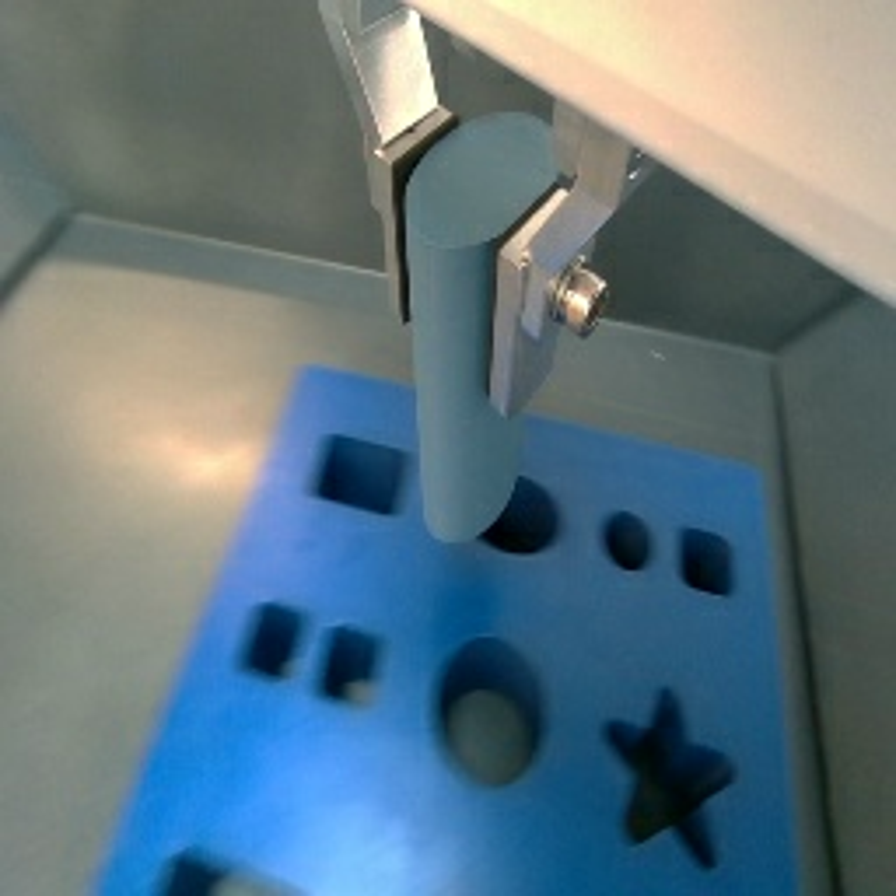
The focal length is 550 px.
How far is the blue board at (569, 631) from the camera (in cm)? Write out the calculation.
Actual span ~ 23.6 cm
Edges: (197, 631), (775, 631)
Span in the image = 775 - 197 = 578 px
Distance = focal length * actual span / span in the image = 550 * 23.6 / 578 = 22.5 cm
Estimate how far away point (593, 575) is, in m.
0.232
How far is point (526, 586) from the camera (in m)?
0.231
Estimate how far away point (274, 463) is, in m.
0.262
